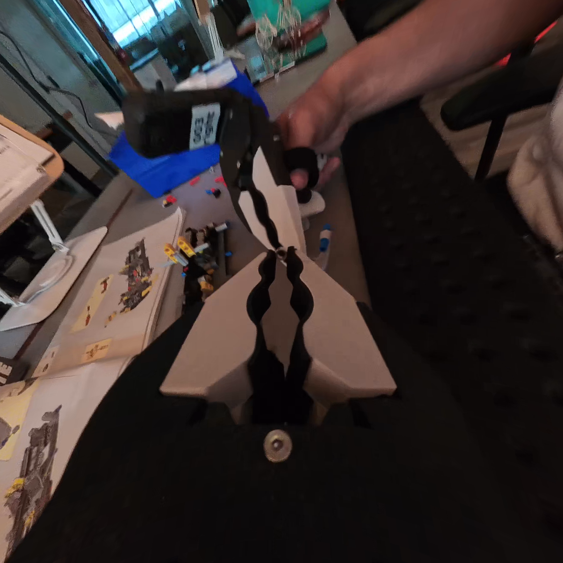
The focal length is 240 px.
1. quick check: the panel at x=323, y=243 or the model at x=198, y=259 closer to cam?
The panel
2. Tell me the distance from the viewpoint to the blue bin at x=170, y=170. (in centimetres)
46 centimetres
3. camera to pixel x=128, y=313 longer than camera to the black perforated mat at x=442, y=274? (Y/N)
Y
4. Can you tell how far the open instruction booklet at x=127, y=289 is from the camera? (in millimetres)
337 millimetres
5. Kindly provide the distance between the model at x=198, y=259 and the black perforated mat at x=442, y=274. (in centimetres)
23 centimetres
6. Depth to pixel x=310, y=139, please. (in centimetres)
21 centimetres
